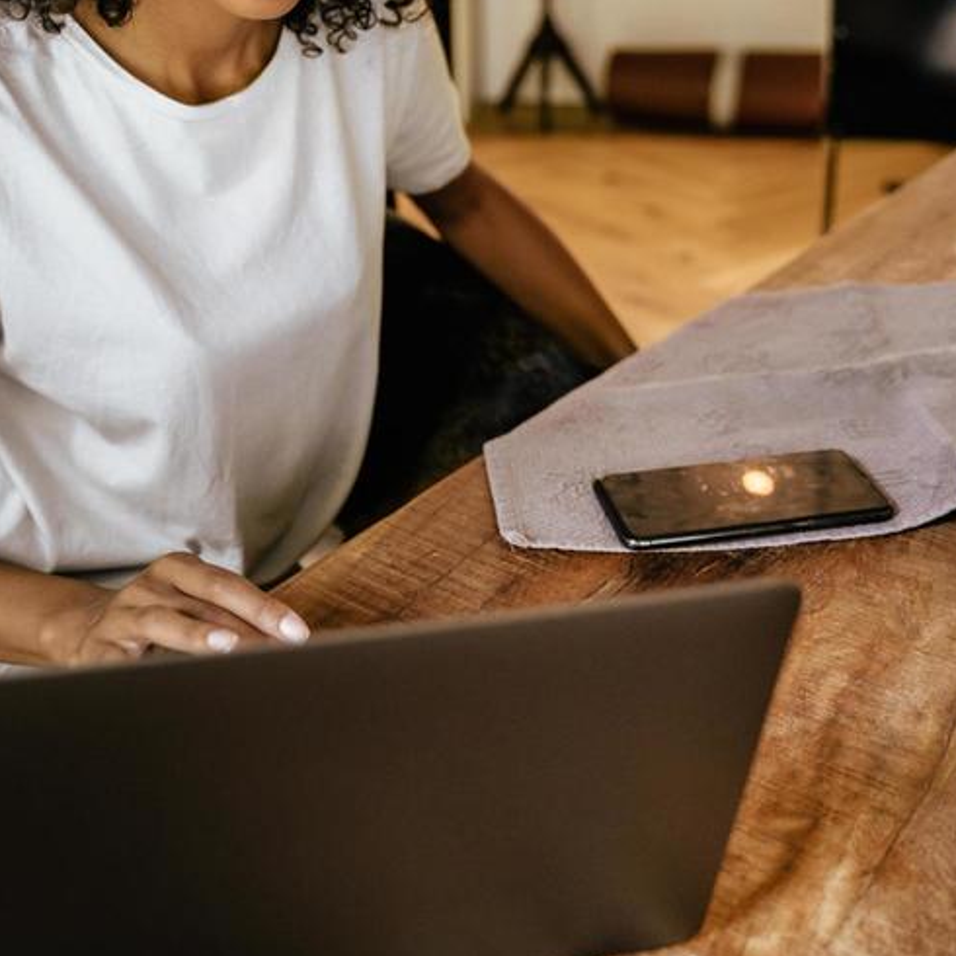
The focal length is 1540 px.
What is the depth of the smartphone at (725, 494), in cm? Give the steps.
Edge pixels: (605, 518), (880, 486)
Physical size parallel to the image plane ≈ 17.3 cm
Size in the image = sqrt((880 - 605)^2 + (518 - 486)^2) = 277 px
Depth = focal length * physical size / size in the image = 1540 * 17.3 / 277 = 96.2 cm
